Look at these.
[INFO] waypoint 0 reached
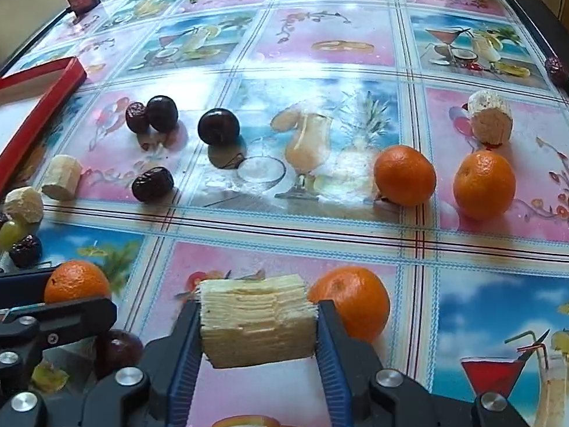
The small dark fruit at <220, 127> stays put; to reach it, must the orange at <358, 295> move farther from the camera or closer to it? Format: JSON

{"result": "farther"}

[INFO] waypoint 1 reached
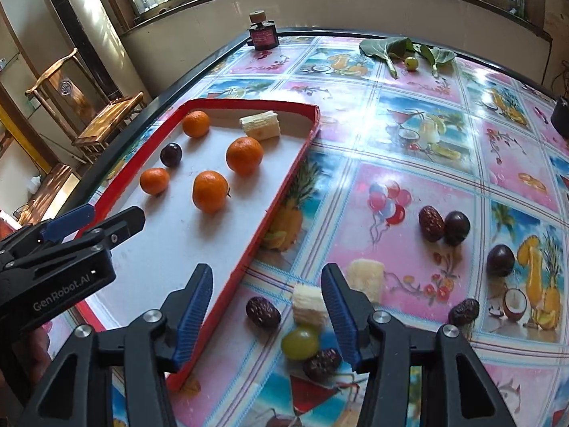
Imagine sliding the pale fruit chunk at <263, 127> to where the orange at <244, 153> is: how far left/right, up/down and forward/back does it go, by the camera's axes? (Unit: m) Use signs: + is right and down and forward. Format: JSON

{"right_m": -0.016, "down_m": 0.035, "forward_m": -0.026}

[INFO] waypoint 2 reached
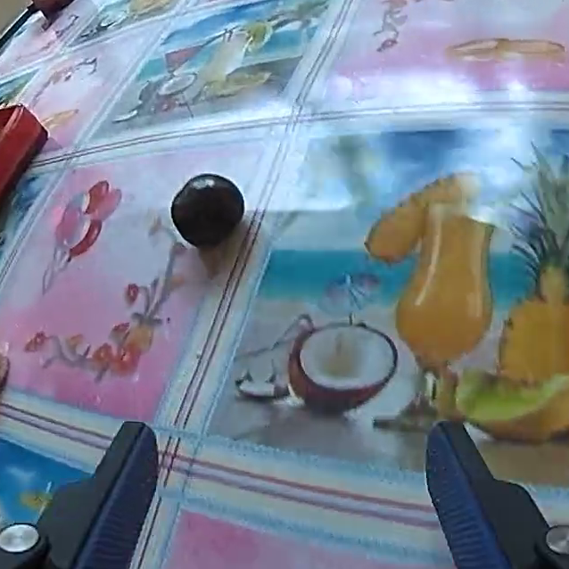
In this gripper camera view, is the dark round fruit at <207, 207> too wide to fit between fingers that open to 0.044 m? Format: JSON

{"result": false}

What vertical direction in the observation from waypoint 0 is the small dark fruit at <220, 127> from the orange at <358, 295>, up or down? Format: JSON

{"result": "up"}

